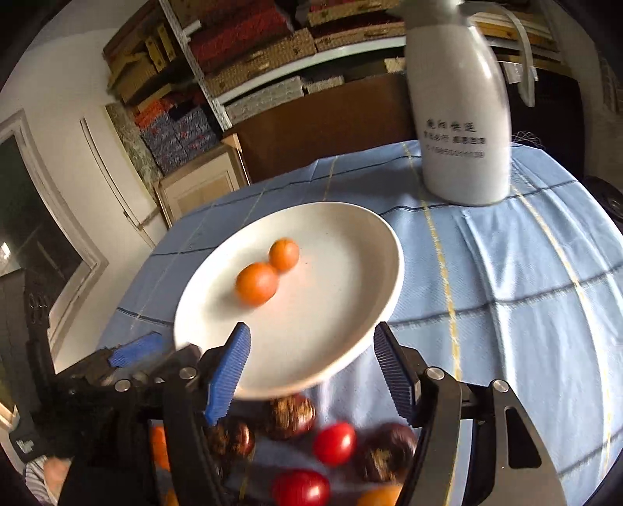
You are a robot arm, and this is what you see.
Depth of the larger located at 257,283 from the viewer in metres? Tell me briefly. Looks like 0.235 meters.
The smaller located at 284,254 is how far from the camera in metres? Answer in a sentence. I'd say 0.264 meters.
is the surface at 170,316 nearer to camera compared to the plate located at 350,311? No
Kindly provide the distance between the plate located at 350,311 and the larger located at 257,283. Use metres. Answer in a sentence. It's about 0.096 meters.
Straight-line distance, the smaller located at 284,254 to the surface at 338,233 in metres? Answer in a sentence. I get 0.074 meters.
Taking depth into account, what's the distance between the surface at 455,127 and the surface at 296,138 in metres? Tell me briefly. ~0.928 meters
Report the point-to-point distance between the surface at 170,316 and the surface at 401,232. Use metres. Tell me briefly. Close to 0.347 meters.
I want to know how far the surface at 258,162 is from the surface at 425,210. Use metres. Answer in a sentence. That's roughly 1.007 meters.
